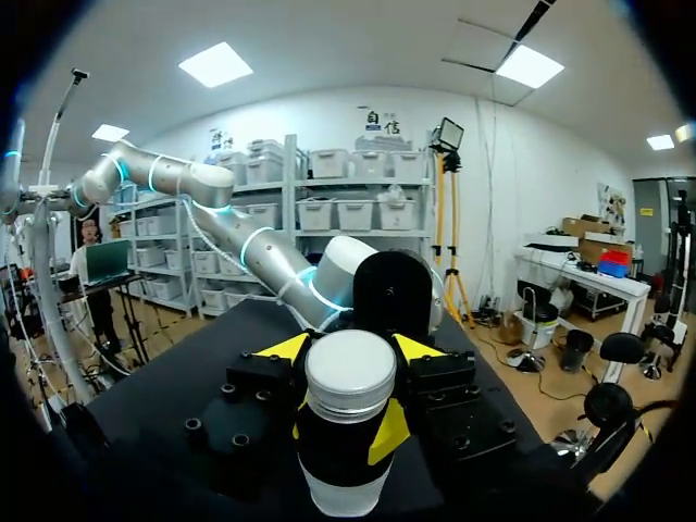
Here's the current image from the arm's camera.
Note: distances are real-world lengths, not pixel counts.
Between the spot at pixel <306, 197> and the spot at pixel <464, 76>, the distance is 7.1 feet.
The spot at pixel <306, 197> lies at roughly 6.9 feet from the camera.
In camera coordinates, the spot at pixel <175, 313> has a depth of 6.8 feet.
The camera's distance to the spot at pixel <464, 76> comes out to 5.4 feet.
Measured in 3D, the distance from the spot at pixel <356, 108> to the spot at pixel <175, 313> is 10.4 feet.
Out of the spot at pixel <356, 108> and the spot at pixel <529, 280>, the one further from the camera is the spot at pixel <356, 108>.
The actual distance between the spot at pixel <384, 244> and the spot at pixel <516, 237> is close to 5.1 feet.
